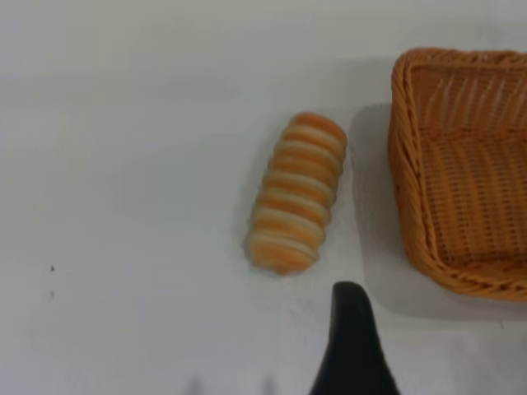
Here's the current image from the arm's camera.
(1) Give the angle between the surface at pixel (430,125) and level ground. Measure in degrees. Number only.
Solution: 51
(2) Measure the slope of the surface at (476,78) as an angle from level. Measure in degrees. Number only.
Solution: 79
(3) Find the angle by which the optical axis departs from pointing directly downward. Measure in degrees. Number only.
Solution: 24
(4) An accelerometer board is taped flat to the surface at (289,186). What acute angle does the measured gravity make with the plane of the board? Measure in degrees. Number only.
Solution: 73
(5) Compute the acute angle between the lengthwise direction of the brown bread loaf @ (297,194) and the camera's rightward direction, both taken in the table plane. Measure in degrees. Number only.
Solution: 73
